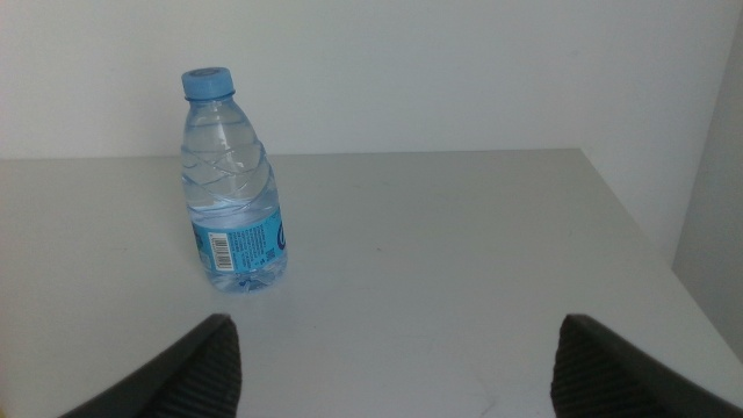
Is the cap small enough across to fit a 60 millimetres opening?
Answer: yes
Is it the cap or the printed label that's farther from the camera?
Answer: the printed label
